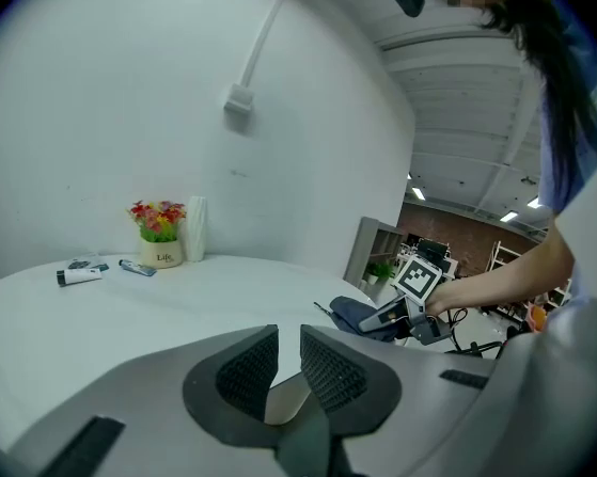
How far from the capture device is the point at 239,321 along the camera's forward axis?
0.948 feet

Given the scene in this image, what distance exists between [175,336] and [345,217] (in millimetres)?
1055

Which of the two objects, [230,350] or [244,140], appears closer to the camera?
[230,350]

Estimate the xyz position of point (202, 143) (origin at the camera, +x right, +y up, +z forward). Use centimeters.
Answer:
(-31.8, 32.6, 44.8)

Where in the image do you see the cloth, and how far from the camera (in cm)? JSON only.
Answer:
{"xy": [356, 314], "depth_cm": 33.7}

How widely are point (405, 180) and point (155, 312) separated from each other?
2245 mm

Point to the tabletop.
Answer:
(105, 321)

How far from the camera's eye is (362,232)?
1.194 m

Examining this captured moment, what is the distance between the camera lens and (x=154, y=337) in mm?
181

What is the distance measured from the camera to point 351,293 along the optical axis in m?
0.523

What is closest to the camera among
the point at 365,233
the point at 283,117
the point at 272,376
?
the point at 272,376

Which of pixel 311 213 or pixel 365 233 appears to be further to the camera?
pixel 365 233

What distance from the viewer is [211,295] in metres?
0.345

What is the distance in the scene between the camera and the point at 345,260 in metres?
1.234

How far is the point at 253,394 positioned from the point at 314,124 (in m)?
0.917

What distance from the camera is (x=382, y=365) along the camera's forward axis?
2.21 inches

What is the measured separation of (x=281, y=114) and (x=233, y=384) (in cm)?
79.9

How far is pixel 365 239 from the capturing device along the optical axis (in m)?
1.170

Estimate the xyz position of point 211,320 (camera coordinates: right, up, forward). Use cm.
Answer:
(-16.8, -16.1, 26.8)
